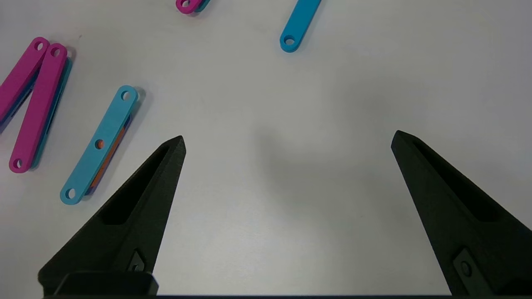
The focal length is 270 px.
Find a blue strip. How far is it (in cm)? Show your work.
Location: (80, 180)
Endpoints: (66, 204), (132, 87)
Size in the image = √((132 - 66)² + (204 - 87)²) = 134 px
Actual size ≈ 11.8 cm
Distance = focal length · actual size / size in the image = 270 · 11.8 / 134 = 23.8 cm
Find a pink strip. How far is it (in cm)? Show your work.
Location: (39, 106)
Endpoints: (17, 172), (59, 44)
Size in the image = √((59 - 17)² + (172 - 44)²) = 135 px
Actual size ≈ 12.8 cm
Distance = focal length · actual size / size in the image = 270 · 12.8 / 135 = 25.6 cm
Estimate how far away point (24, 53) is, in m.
0.265
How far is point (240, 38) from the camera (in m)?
0.253
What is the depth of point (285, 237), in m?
0.222
